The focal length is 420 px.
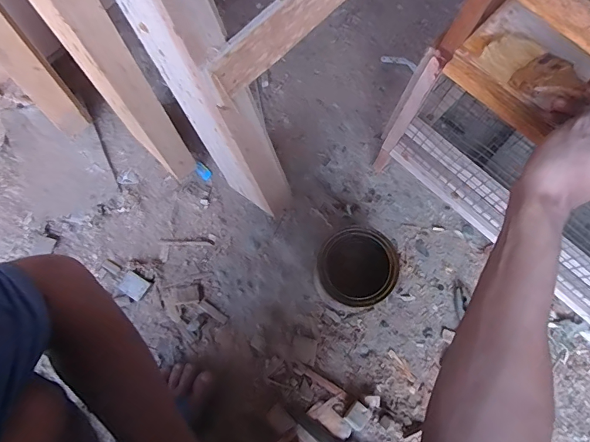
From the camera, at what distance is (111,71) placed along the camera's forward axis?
480 millimetres

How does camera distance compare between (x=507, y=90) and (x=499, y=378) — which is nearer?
(x=499, y=378)

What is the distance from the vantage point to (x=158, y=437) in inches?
12.52

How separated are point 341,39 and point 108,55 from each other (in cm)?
49.6

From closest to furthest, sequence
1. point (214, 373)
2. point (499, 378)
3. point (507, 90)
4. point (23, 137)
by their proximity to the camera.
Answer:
point (499, 378) → point (507, 90) → point (214, 373) → point (23, 137)

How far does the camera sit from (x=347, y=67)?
801mm

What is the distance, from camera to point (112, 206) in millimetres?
716

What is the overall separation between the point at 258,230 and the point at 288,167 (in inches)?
4.80

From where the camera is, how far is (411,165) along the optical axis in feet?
2.03

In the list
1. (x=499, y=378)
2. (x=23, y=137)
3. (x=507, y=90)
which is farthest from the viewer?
(x=23, y=137)

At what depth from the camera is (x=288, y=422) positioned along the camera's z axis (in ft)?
2.06

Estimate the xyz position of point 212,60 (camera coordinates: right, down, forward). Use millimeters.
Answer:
(-81, -157, 409)

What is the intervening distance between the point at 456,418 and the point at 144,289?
525mm

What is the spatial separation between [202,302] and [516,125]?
0.51 metres

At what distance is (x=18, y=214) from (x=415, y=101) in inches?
24.96

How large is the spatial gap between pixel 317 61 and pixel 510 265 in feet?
1.98

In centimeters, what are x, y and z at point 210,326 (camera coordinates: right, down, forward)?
(-13.5, 16.8, 66.9)

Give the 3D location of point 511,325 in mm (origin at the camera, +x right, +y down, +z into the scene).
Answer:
(156, 75, 303)

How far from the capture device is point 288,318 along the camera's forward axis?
0.67 m

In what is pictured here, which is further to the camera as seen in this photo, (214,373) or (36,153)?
(36,153)

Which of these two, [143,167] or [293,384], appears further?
[143,167]

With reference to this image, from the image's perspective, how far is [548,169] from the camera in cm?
31.8

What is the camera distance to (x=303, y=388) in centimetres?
64.3
